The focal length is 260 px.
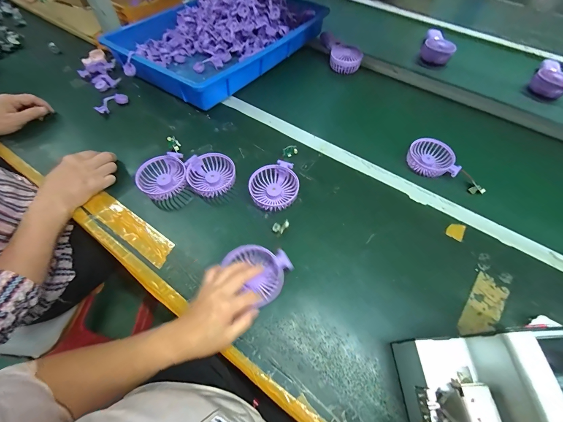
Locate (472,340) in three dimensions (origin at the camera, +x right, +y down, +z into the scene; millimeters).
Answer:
(219, 149, 293)

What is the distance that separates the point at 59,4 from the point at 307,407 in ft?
4.21

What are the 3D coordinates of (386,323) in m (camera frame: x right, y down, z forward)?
(0.152, 0.163, 0.369)

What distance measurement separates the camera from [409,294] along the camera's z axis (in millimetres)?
392

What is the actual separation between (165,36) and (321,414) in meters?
0.92

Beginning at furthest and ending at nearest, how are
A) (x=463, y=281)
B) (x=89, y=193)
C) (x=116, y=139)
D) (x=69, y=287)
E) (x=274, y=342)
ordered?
(x=116, y=139) → (x=69, y=287) → (x=89, y=193) → (x=463, y=281) → (x=274, y=342)

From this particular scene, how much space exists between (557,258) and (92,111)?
982mm

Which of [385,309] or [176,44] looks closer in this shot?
[385,309]

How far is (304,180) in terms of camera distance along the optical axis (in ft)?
1.65

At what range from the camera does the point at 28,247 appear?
42.9 cm

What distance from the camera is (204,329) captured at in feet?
1.06

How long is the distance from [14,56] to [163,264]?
820 millimetres

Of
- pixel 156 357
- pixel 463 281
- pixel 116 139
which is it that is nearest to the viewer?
pixel 156 357

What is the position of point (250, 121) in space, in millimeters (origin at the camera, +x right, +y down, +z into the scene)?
(-72, -203, 583)

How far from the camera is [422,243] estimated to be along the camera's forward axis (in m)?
0.43

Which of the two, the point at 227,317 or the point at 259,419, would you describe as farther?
the point at 259,419

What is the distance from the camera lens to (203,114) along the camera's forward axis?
61.1 centimetres

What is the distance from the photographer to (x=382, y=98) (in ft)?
2.64

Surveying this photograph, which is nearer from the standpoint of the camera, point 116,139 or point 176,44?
point 116,139

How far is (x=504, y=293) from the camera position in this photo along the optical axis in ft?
1.28

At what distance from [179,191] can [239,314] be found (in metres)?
0.26

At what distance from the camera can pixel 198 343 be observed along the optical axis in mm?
322

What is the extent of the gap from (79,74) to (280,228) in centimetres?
67.5
